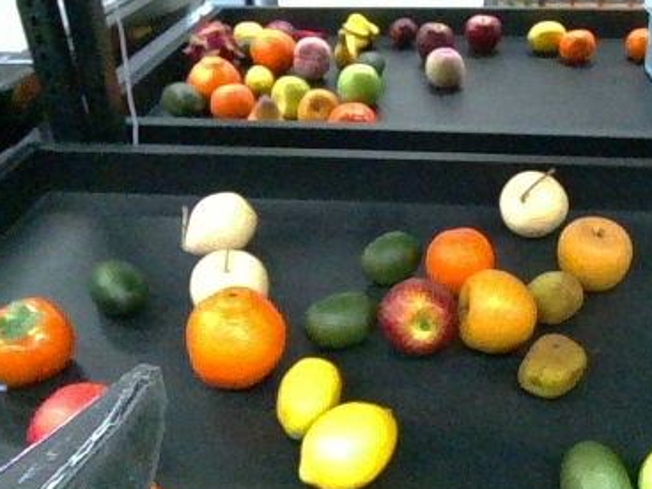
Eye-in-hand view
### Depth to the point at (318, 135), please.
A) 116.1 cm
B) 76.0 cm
A) 116.1 cm

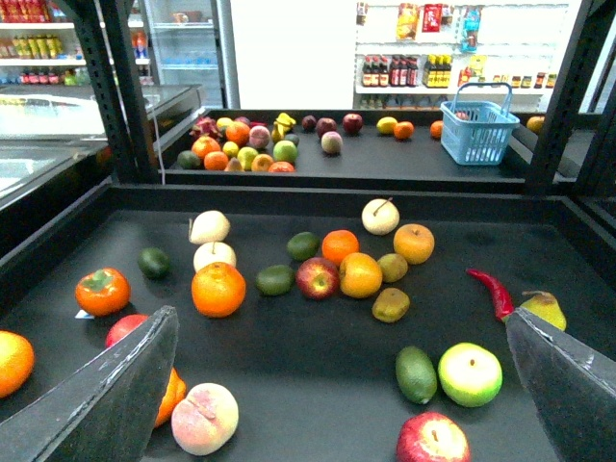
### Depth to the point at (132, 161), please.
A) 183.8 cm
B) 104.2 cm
B) 104.2 cm

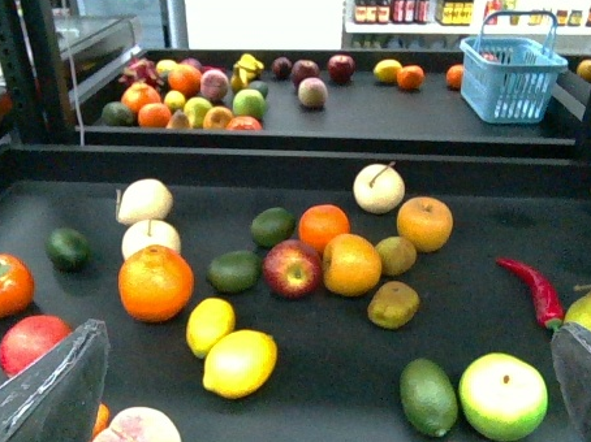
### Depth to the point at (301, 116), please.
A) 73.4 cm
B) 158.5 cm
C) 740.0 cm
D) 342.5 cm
B) 158.5 cm

